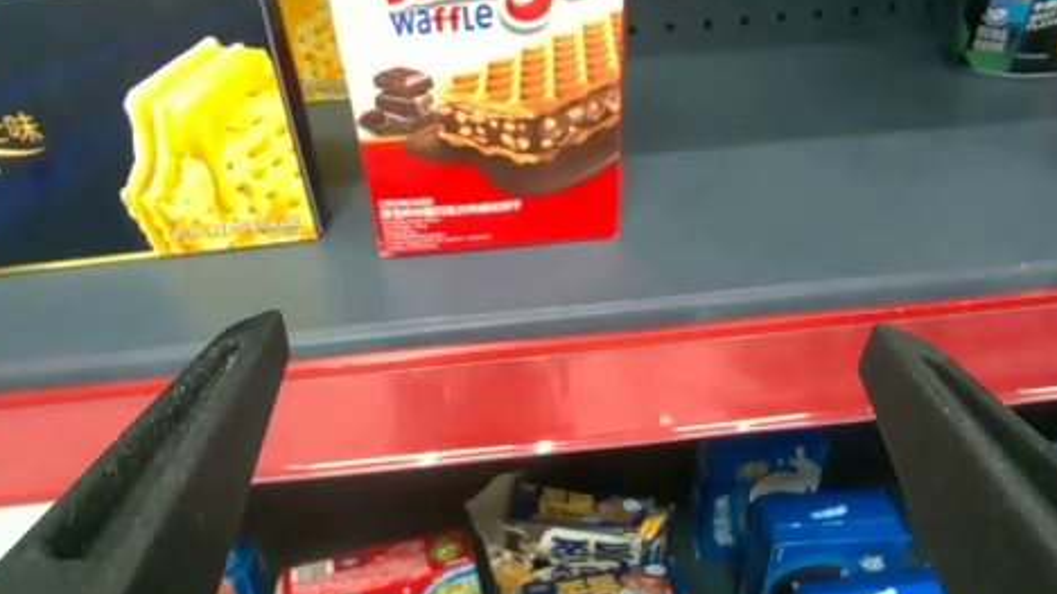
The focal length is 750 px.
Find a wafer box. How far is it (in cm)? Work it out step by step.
Pixel: (495, 107)
Opposite edges: (353, 112), (622, 112)
Size in pixels = 622 − 353 = 269 px
Real size ≈ 9.5 cm
Distance = focal length × real size ÷ size in pixels = 750 × 9.5 ÷ 269 = 26.5 cm
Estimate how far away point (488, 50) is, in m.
0.249
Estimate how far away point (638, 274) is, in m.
0.280
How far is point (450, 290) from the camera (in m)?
0.278
